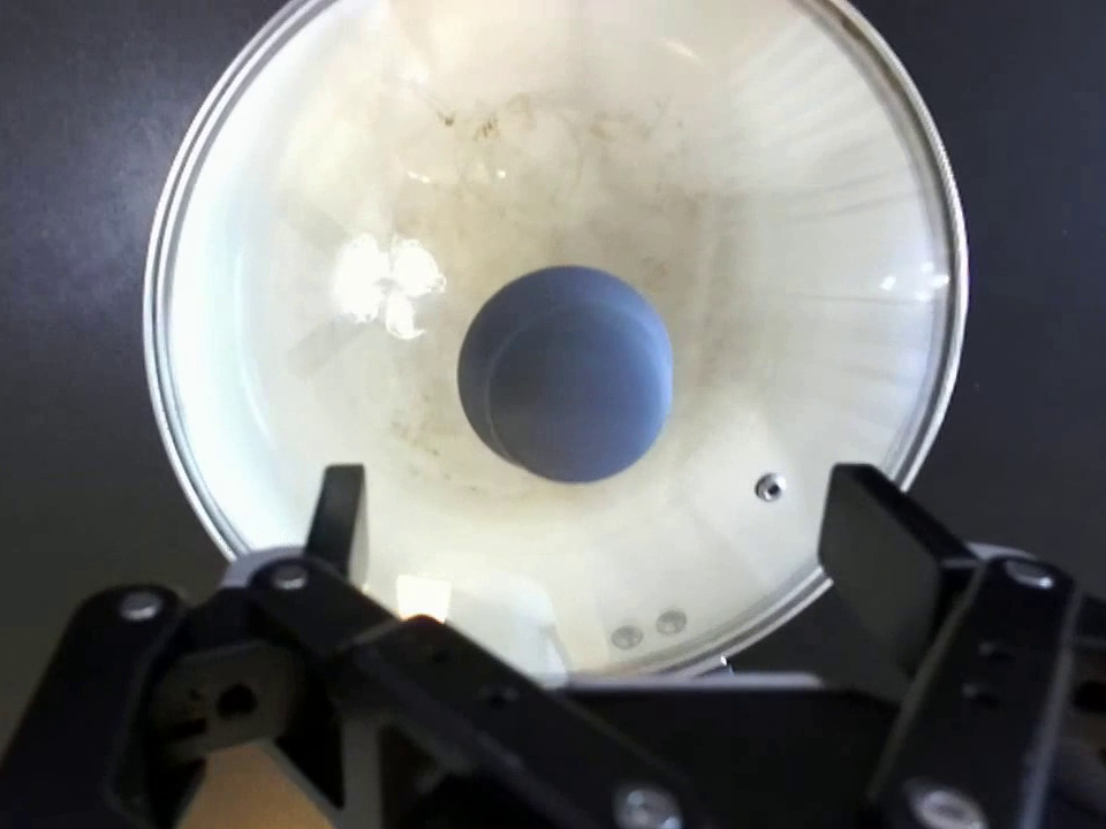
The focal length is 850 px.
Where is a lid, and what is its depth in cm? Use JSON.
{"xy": [448, 145], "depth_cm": 33.2}
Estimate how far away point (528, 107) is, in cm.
32.8
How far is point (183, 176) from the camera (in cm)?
27.5
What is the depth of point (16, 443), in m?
0.38
